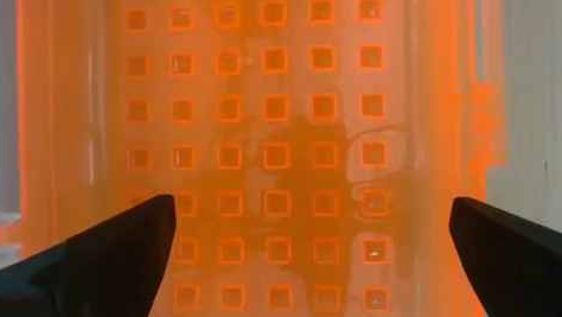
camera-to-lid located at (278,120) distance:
138 mm
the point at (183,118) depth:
138 mm
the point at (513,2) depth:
146 mm
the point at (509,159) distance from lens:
145 mm
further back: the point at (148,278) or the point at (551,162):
The point at (551,162)
